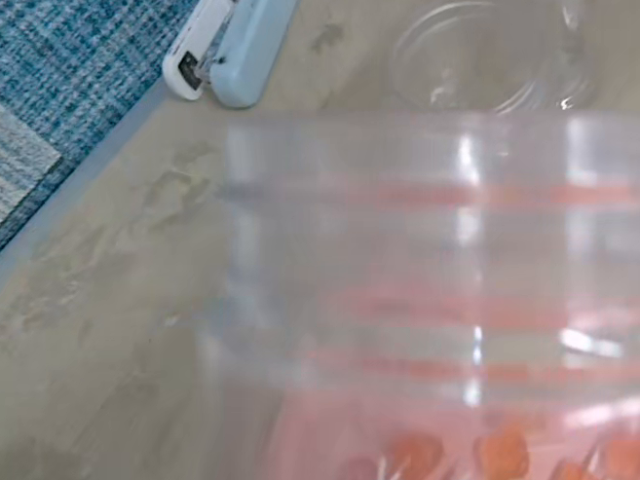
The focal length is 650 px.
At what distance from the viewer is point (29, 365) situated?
15.43 inches

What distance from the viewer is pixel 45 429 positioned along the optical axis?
368mm

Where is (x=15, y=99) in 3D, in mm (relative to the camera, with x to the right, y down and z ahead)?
(-165, -73, 450)

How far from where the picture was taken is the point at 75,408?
0.366 meters

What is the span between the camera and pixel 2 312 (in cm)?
41.8

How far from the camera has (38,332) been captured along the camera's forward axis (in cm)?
40.1

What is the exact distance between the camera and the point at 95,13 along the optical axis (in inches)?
18.23

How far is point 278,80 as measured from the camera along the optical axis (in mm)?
425

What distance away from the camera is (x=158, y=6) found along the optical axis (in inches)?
19.13

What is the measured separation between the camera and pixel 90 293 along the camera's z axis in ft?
1.313
